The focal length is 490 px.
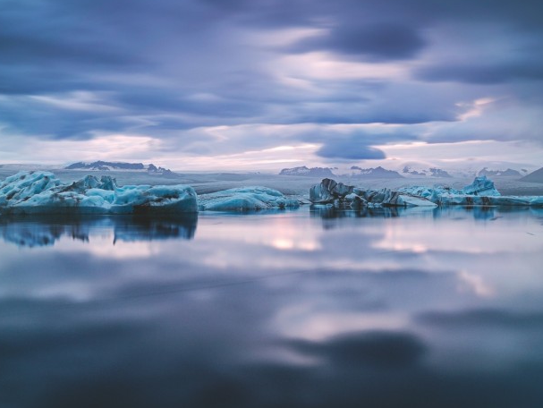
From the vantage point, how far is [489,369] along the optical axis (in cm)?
424

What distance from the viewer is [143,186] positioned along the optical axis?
26963 millimetres

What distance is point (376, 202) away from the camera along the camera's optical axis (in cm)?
4177

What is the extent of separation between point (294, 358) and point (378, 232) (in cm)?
1406

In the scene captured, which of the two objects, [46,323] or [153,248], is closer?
[46,323]

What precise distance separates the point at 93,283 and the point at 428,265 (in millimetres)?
6555

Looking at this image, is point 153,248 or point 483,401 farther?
point 153,248

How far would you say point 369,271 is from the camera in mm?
9337

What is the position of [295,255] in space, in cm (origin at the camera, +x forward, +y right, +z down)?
(1178, 57, 123)

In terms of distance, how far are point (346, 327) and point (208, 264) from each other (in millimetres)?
5138

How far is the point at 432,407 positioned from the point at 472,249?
34.2 feet

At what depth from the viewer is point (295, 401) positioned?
11.5ft

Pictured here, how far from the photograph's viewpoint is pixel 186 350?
4670mm

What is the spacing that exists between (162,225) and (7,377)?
54.9 feet

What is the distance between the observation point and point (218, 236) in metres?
16.0

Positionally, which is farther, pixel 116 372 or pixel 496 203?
pixel 496 203

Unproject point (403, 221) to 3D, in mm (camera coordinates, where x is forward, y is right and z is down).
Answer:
(23877, 6321, 840)

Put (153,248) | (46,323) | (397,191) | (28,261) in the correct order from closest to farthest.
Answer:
1. (46,323)
2. (28,261)
3. (153,248)
4. (397,191)

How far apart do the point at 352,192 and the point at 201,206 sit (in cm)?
1269

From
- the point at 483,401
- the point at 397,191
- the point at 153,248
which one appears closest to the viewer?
the point at 483,401

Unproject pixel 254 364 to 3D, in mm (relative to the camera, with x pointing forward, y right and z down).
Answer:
(4272, -149, 1386)

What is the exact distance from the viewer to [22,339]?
4.96 m

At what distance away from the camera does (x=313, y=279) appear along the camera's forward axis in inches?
333
